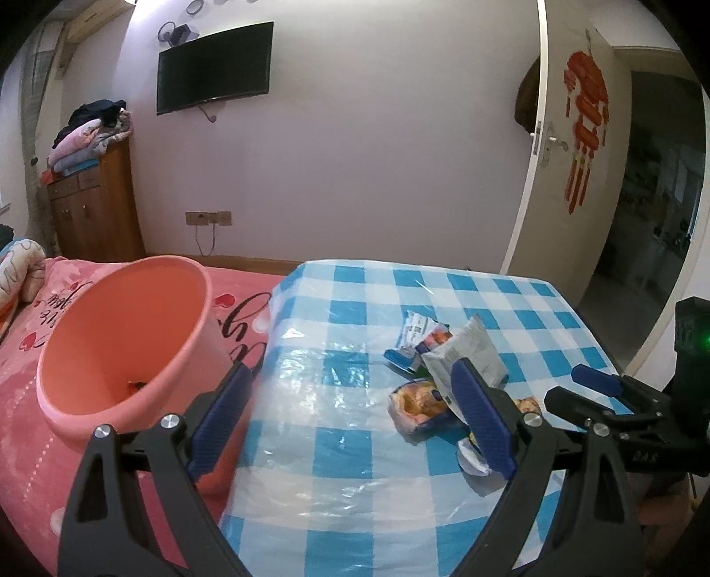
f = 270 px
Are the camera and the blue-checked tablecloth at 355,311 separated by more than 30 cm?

yes

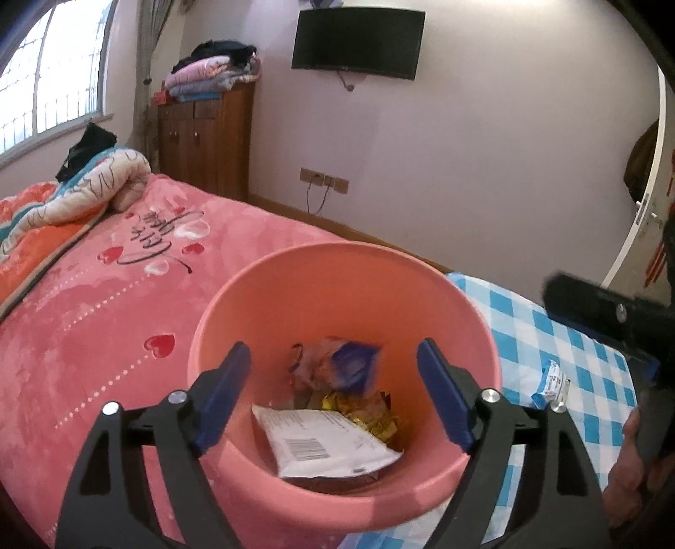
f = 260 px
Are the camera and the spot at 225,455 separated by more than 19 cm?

no

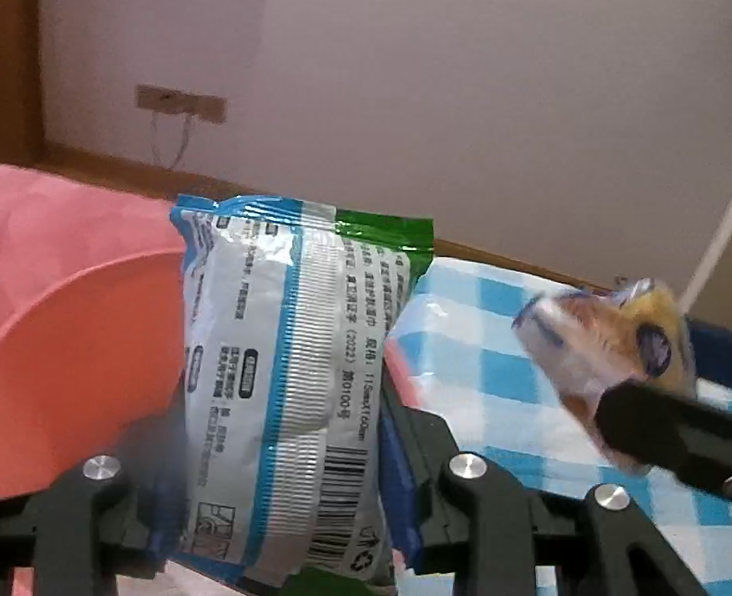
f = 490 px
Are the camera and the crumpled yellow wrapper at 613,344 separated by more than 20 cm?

no

